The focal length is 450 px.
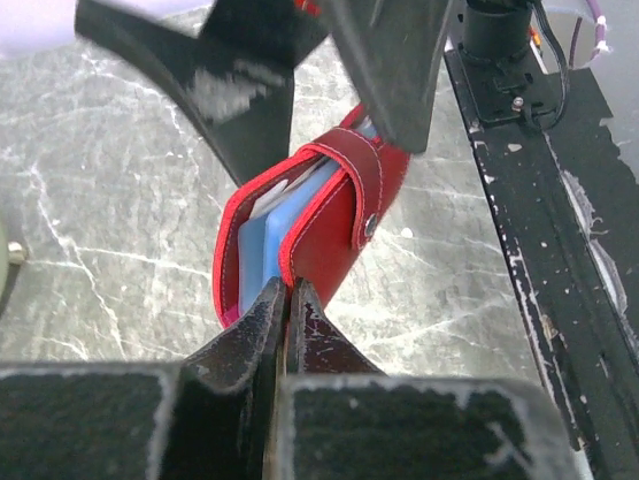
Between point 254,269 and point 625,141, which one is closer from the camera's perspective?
point 254,269

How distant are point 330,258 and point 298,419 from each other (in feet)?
0.426

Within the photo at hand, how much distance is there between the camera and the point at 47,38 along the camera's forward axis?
734 millimetres

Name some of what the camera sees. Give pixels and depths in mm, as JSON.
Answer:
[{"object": "card holder", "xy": [318, 218], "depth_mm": 146}]

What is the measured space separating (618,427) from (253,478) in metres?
0.314

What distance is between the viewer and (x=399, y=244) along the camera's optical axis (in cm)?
39.1

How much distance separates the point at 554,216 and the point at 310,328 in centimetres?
33.5

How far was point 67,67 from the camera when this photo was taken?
0.651m

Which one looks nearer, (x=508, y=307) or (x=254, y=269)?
(x=254, y=269)

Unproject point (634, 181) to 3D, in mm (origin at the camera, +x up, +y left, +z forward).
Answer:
(48, -256, 367)

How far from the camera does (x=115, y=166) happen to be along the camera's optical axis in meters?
0.520

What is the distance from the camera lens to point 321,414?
0.107ft

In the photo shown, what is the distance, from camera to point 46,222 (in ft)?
1.641

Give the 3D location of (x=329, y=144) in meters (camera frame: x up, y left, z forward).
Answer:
(0.033, -0.003, 0.156)

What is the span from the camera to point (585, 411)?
300 mm

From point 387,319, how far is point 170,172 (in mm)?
292

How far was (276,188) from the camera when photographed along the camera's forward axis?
15.0 centimetres

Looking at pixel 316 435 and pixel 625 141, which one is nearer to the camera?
pixel 316 435
